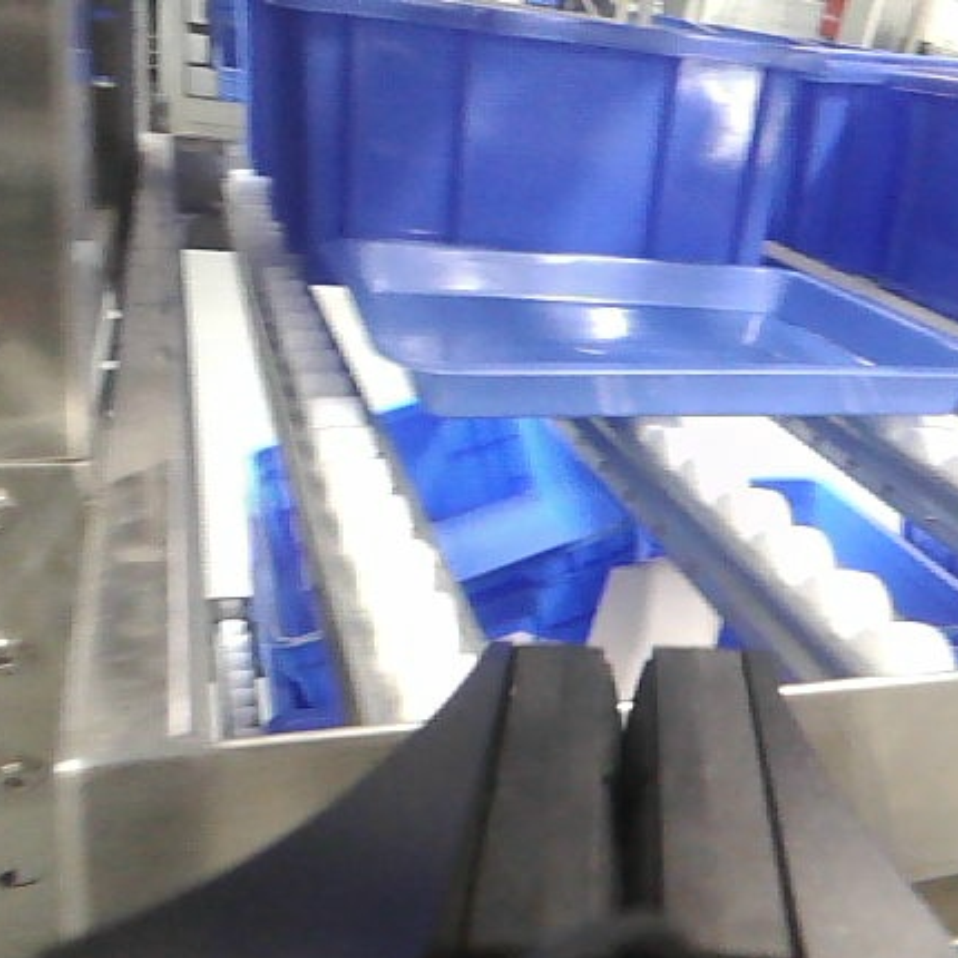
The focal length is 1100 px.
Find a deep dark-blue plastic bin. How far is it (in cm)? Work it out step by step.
Position in the image: (466, 123)
Edge pixels: (250, 138), (780, 138)
Span in pixels = 780 - 250 = 530 px
True span ≈ 36.2 cm
Distance = focal length · true span / span in pixels = 1100 · 36.2 / 530 = 75.1 cm
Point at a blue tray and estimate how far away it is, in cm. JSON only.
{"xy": [497, 333], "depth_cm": 57.4}
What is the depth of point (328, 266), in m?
0.685
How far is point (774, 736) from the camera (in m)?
0.099
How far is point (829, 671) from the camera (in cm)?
36.0
